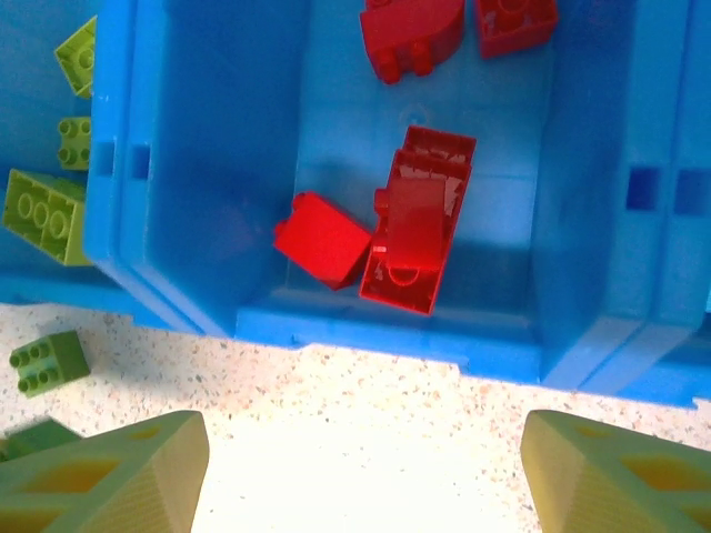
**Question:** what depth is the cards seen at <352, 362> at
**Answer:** No cards in view, so I can't say.

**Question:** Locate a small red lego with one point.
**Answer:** <323, 238>

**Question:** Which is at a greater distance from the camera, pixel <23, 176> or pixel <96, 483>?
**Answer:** Pixel <23, 176> is further away.

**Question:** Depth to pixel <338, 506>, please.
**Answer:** About 0.242m.

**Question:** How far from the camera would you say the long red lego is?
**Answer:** About 0.167m from the camera.

